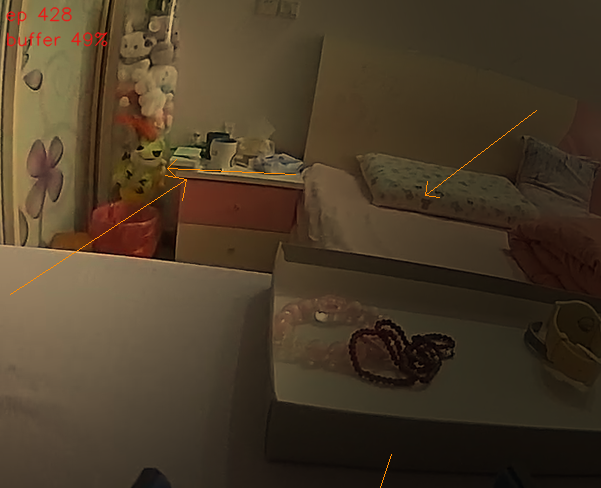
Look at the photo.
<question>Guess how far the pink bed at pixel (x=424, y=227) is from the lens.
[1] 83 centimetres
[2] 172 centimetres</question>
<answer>2</answer>
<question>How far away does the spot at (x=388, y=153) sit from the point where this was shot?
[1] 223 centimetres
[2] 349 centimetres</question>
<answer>1</answer>
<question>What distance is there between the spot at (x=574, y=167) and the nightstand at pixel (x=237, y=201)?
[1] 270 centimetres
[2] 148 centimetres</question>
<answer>2</answer>
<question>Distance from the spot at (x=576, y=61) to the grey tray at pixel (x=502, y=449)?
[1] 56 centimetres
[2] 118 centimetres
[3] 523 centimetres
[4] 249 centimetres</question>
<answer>4</answer>
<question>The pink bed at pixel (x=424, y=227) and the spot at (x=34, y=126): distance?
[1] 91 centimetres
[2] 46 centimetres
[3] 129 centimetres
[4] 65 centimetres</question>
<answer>3</answer>
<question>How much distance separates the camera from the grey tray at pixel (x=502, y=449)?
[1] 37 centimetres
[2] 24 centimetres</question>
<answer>2</answer>
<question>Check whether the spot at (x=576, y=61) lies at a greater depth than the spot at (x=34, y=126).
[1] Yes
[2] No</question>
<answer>1</answer>
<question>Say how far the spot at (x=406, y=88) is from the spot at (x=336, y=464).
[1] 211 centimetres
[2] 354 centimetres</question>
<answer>1</answer>
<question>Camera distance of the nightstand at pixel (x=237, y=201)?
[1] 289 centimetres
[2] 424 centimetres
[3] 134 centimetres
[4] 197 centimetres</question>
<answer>4</answer>
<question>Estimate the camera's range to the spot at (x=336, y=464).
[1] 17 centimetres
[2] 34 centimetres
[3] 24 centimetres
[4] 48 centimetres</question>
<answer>3</answer>
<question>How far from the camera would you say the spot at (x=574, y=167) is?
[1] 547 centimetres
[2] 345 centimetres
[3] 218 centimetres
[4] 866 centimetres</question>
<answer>3</answer>
